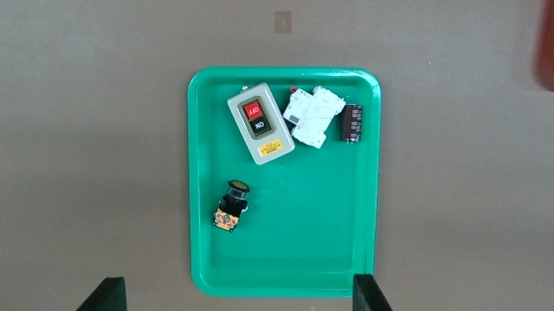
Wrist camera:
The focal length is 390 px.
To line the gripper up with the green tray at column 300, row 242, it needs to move 6.2 cm to the right.
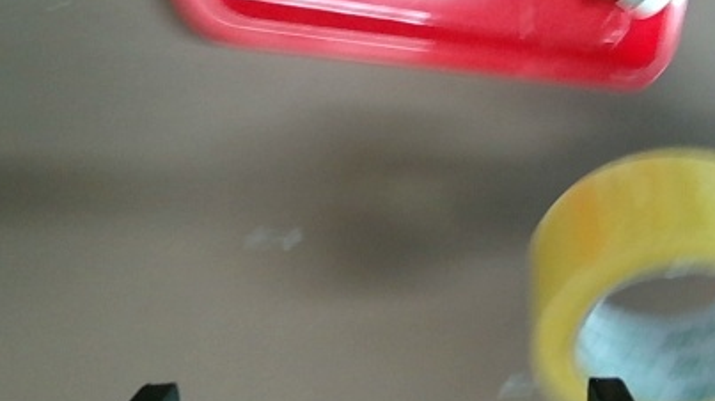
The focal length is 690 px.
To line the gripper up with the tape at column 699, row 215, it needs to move 12.2 cm to the right.
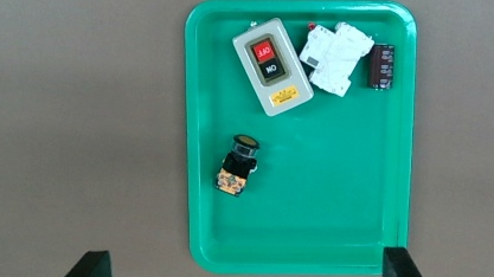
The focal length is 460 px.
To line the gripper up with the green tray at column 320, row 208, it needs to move 6.2 cm to the right.
